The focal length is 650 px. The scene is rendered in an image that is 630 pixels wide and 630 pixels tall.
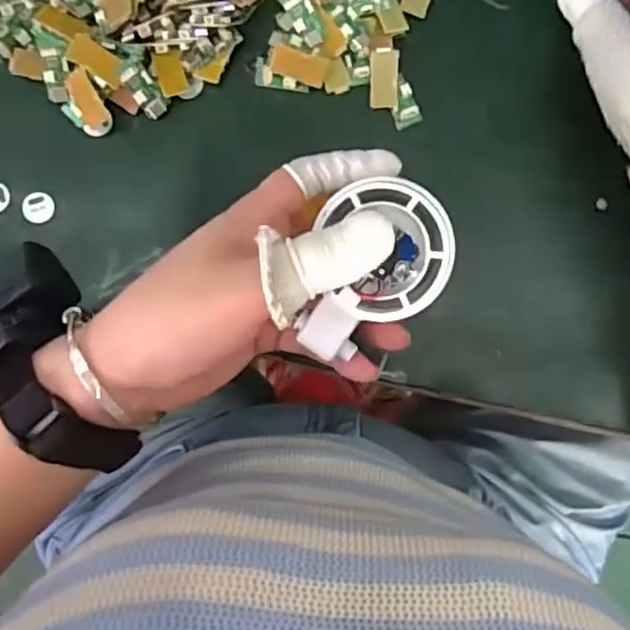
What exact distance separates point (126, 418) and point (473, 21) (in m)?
0.293

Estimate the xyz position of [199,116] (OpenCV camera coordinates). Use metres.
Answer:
(-0.065, -0.111, 0.365)

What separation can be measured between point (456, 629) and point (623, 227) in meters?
0.248

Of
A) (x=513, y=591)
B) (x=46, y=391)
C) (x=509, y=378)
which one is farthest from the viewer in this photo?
(x=509, y=378)

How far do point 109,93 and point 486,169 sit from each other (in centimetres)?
21.4

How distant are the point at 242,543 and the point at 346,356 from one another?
0.092 metres

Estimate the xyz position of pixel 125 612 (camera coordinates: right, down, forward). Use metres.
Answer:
(-0.065, 0.102, 0.226)

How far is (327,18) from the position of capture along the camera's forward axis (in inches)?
14.29

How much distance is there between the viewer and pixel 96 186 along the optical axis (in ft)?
1.194

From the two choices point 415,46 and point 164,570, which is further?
point 415,46

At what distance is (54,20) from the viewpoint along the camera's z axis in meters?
0.362

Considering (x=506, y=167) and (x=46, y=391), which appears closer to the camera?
(x=46, y=391)

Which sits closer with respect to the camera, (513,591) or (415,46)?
(513,591)

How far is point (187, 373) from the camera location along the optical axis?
0.863 feet

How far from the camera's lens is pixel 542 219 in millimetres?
370

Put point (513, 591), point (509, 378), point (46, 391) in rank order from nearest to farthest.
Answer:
1. point (513, 591)
2. point (46, 391)
3. point (509, 378)

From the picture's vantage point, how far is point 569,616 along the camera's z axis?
0.229 meters

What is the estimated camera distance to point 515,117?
1.220 feet

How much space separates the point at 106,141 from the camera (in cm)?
36.7

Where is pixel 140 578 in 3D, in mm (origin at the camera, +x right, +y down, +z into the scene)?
(-62, 93, 234)

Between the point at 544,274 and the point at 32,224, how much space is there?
285 millimetres

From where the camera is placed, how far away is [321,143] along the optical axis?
1.212 ft

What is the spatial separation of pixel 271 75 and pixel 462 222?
0.442 feet
